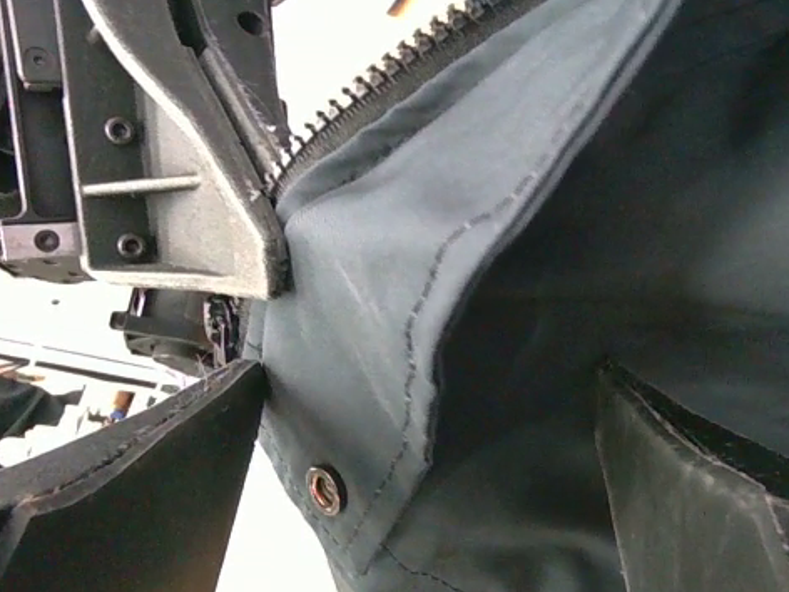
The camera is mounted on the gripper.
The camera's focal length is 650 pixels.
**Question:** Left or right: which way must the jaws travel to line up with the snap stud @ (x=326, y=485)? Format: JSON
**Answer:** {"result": "left"}

